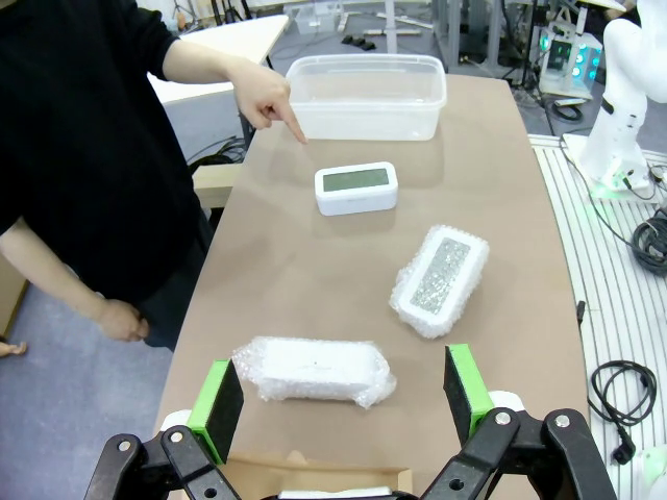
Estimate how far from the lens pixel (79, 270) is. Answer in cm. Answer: ~58.1 cm
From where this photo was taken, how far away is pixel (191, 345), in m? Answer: ~0.530 m
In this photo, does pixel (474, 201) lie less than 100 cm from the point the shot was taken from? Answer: yes
